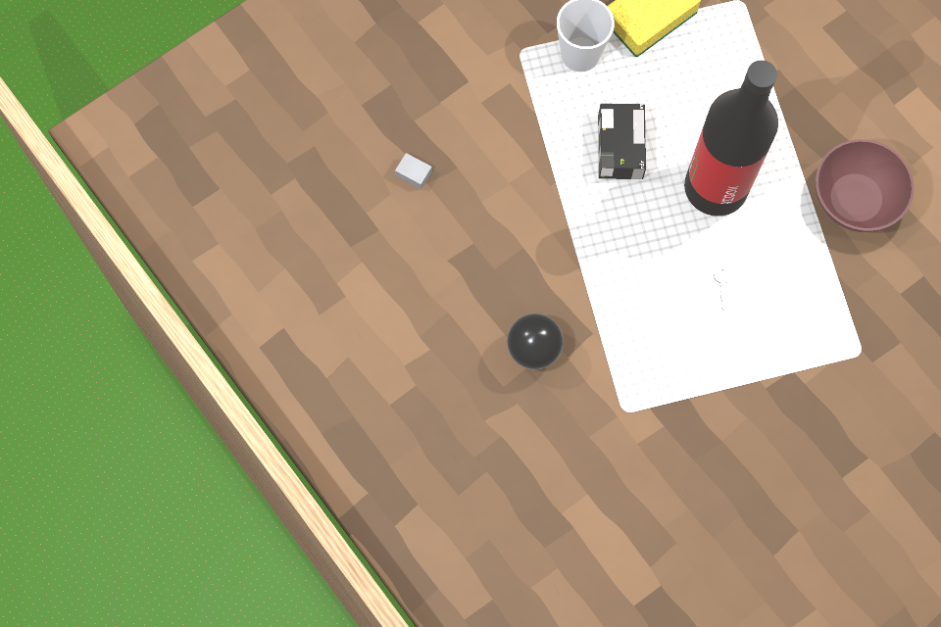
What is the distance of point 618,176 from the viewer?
1902 mm

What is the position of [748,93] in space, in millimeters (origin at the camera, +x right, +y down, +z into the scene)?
(282, -223, 1641)

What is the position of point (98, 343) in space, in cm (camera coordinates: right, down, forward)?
(-59.1, 4.7, 257.3)

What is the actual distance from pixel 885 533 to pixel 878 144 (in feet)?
1.47

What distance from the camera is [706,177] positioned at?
1812 millimetres

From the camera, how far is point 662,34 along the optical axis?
195.0 cm

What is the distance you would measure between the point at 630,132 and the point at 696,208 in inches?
4.62

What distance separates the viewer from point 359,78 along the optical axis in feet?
6.39

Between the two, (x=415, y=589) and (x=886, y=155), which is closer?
(x=415, y=589)

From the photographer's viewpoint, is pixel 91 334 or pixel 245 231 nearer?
pixel 245 231

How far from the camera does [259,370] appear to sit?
1838mm

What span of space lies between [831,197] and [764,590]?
470 mm

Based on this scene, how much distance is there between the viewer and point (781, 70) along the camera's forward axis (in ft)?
6.41

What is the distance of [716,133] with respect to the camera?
171.9cm

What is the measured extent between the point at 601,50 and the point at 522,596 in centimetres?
63.8

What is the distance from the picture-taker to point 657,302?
1.86 metres

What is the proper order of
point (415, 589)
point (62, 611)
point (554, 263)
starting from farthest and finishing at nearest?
point (62, 611)
point (554, 263)
point (415, 589)

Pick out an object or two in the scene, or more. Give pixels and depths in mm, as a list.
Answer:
- bottle (733, 144): 1712 mm
- bowl (864, 185): 1906 mm
